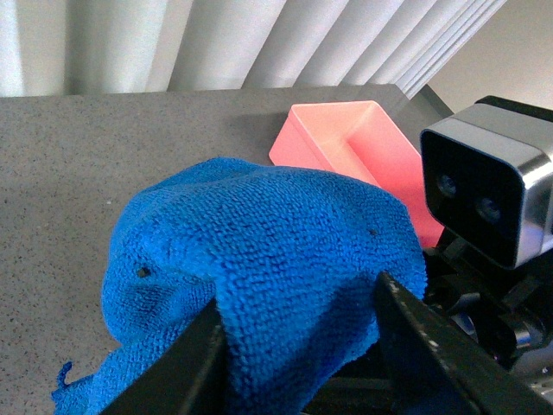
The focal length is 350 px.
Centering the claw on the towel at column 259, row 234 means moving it 1.3 centimetres to the left and 2.2 centimetres up.
